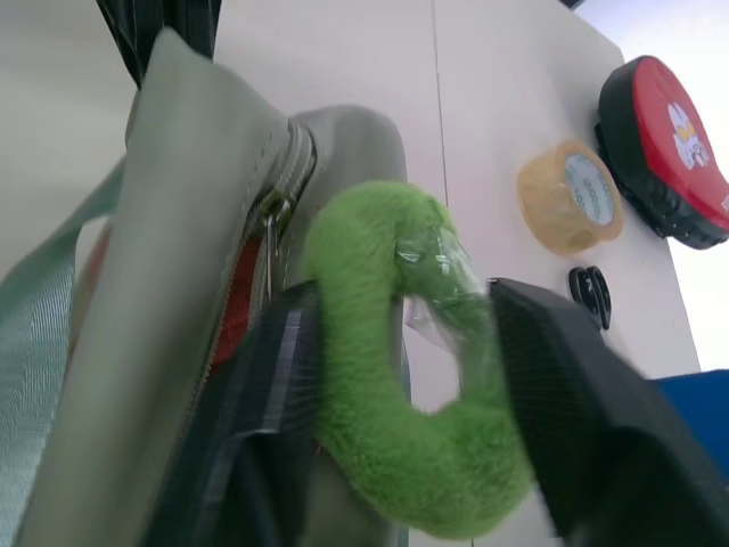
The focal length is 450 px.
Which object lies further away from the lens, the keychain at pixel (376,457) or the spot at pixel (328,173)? The spot at pixel (328,173)
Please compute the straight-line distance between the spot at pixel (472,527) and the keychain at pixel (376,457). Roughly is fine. 0.02 metres
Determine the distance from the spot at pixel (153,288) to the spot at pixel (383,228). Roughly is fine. 0.05 metres
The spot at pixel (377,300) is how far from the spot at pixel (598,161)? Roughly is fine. 0.46 metres
